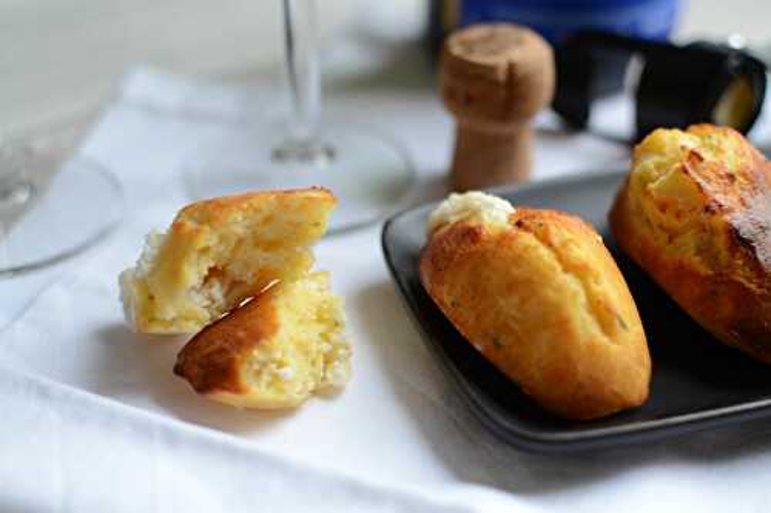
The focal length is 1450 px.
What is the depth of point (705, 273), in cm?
34.2
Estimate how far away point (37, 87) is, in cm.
49.5
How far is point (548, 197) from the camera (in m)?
0.392
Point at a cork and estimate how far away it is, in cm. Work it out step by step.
Pixel: (494, 100)
Endpoints: (486, 187), (501, 23)
Apparent size = sqrt((501 - 486)**2 + (187 - 23)**2) = 165 px
Physical size ~ 4.6 cm
Depth = focal length * physical size / apparent size = 1450 * 4.6 / 165 = 40.4 cm
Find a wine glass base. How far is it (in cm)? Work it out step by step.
Pixel: (329, 167)
Endpoints: (187, 160), (412, 179)
Apparent size = sqrt((412 - 187)**2 + (179 - 160)**2) = 226 px
Physical size ~ 6.9 cm
Depth = focal length * physical size / apparent size = 1450 * 6.9 / 226 = 44.3 cm
